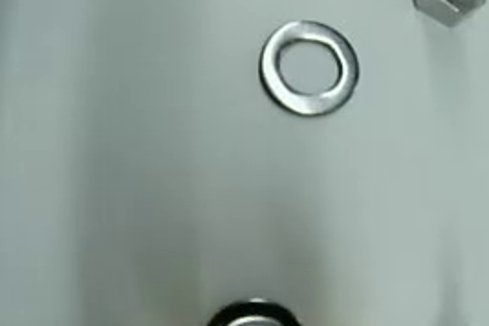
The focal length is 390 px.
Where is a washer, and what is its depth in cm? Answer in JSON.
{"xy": [295, 33], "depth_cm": 13.4}
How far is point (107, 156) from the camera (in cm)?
13.3
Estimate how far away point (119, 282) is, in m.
0.13
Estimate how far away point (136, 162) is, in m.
0.13
